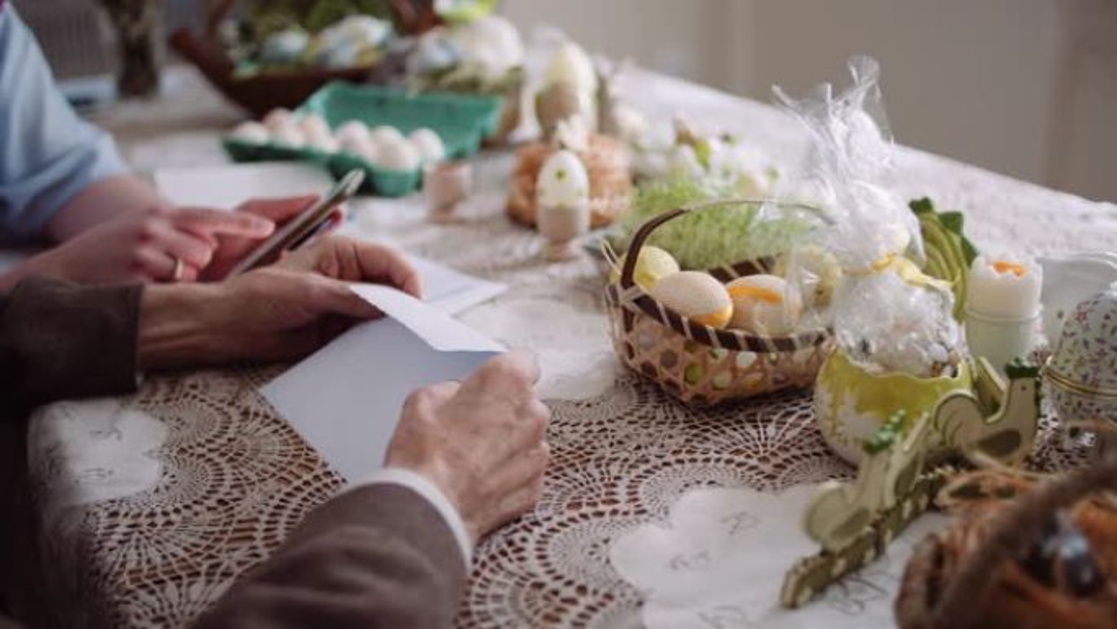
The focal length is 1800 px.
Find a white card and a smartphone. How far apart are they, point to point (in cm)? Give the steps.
White card: at (374, 378), depth ≈ 115.5 cm
Smartphone: at (302, 224), depth ≈ 132.0 cm
Offset across the image ≈ 12.8 cm
Depth offset = 132.0 − 115.5 = 16.5 cm
Straight-line distance = √(offset across the image² + depth offset²) = √(12.8² + 16.5²) = 20.9 cm
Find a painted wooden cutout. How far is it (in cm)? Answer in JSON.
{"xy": [905, 474], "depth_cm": 97.4}
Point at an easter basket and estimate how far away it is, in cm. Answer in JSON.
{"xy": [704, 345], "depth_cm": 111.1}
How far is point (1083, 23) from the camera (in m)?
2.32
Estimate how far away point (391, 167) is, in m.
1.62
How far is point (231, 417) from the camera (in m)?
1.17
